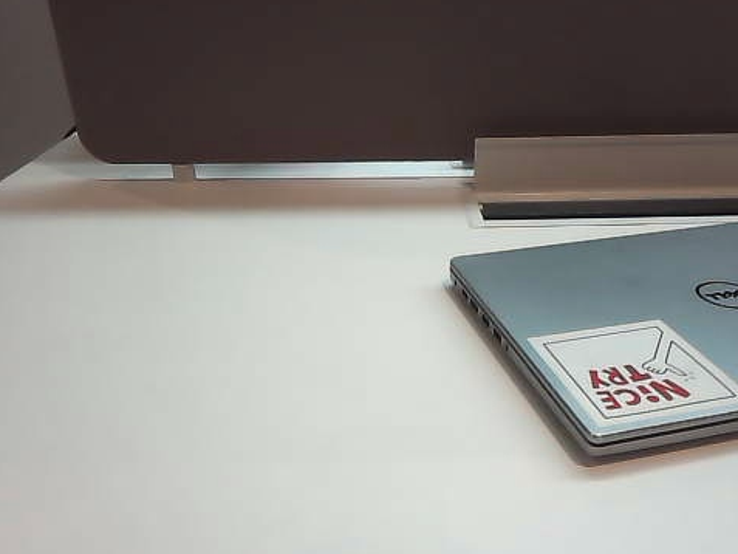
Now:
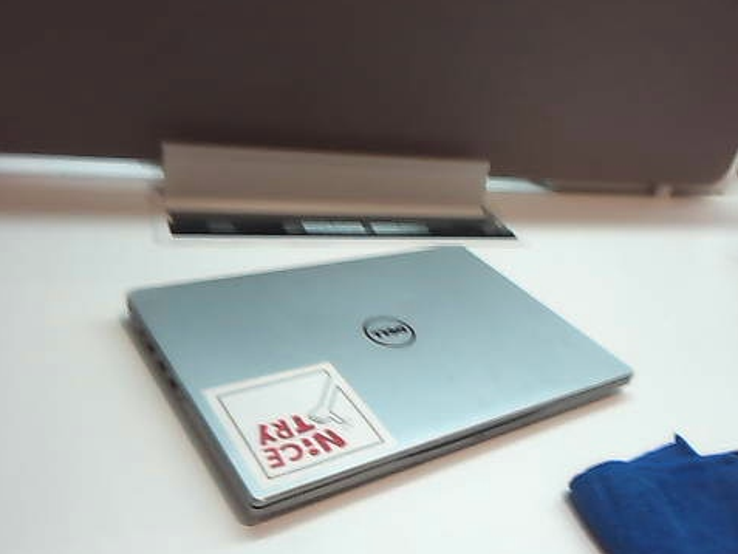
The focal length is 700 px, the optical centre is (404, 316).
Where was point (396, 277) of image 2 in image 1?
[730, 246]
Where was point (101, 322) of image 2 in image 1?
[423, 289]
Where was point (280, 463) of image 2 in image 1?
[617, 405]
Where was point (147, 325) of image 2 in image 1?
[470, 286]
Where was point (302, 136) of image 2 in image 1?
[612, 121]
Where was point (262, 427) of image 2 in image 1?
[593, 373]
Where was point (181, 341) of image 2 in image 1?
[504, 297]
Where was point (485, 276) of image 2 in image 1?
out of view
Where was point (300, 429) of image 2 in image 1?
[635, 377]
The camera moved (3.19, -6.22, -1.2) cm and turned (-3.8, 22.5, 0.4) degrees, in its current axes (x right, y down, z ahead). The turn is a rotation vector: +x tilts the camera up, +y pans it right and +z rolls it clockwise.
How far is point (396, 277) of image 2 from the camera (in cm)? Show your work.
In image 1: (730, 246)
Lens distortion: small
With the camera's turn undone = (730, 246) rotated by (3.8, -22.5, -0.4) degrees = (435, 206)
Disparity in y = 206 - 277 = -71 px
Pixels from centre = 206 - 316 = -110 px
Depth = (focal length * move down - pixels from centre * move ahead) / disparity = (700 * (-6.22) - (-110) * (-1.2)) / (-71) = (-4354 - 132) / (-71) = -4486 / (-71) = 63.2 cm
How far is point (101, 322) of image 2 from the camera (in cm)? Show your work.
In image 1: (423, 289)
Lens distortion: small
With the camera's turn undone = (423, 289) rotated by (3.8, -22.5, -0.4) degrees = (135, 239)
Disparity in y = 239 - 322 = -83 px
Pixels from centre = 239 - 316 = -77 px
Depth = (focal length * move down - pixels from centre * move ahead) / disparity = (700 * (-6.22) - (-77) * (-1.2)) / (-83) = (-4354 - 92.4) / (-83) = -4446.4 / (-83) = 53.6 cm
